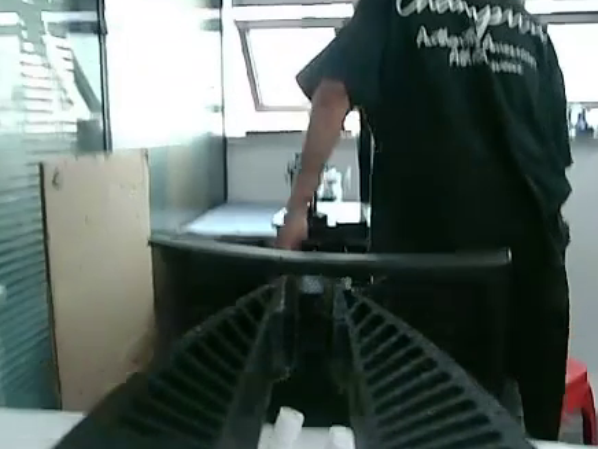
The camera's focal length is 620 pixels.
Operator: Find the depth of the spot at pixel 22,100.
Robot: Around 1.26 m.
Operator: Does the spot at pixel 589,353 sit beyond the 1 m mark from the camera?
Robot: Yes.
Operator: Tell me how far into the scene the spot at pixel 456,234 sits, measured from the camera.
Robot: Roughly 1.11 m.
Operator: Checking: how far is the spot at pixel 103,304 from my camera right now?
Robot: I'd estimate 1.42 m.
